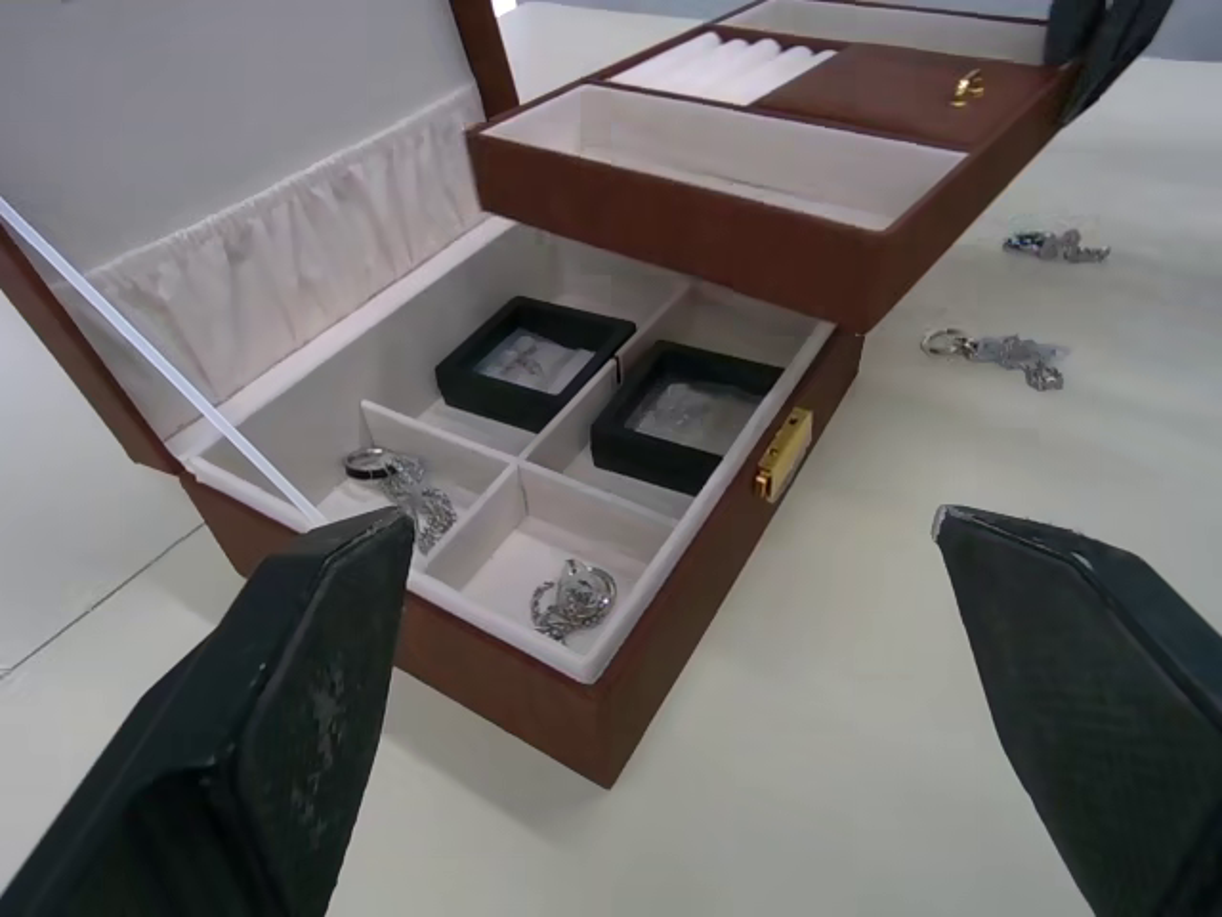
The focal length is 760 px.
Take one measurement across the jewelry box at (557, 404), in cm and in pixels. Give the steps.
Actual span ≈ 23.3 cm
Edge pixels: (557, 90), (557, 759)
Span in the image = 759 − 90 = 669 px
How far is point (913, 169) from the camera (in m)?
0.23
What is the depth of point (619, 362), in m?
0.32
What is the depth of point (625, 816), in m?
0.21
